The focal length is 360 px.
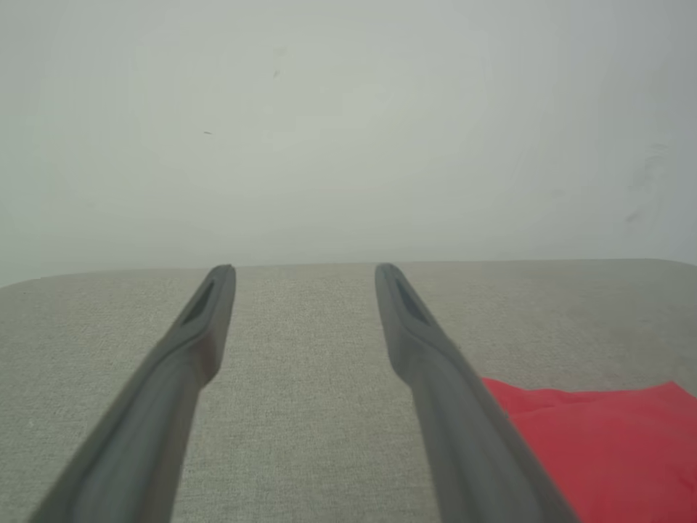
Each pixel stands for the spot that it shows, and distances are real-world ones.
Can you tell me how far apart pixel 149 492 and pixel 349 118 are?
0.600 m

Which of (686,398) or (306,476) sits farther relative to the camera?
(686,398)

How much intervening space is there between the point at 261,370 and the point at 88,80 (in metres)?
0.520

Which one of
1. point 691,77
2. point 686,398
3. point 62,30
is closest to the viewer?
point 686,398

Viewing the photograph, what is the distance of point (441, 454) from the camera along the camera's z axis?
0.218 ft

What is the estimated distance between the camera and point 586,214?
756 millimetres

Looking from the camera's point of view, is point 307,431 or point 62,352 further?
point 62,352

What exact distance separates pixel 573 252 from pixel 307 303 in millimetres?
656

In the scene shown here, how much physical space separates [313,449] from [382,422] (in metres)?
0.055

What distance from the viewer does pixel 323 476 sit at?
227mm

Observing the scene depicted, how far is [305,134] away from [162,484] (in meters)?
0.584

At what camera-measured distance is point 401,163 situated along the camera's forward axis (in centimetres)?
63.6

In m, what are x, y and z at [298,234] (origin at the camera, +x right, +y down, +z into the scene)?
(-0.093, -0.051, 0.660)

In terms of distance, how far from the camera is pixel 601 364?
1.118 feet

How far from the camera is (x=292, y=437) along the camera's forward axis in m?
0.248

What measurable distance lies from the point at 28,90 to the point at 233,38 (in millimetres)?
323

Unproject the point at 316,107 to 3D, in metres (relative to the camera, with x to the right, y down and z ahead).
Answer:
(-0.051, -0.251, 0.569)

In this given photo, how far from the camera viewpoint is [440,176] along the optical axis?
0.661 metres

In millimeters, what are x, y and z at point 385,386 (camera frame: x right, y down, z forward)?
(29, 101, 297)

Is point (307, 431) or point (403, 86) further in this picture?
point (403, 86)

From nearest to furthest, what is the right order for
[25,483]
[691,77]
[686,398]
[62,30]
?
[25,483], [686,398], [62,30], [691,77]

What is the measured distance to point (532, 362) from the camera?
33.5cm

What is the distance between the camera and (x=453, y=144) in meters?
0.638
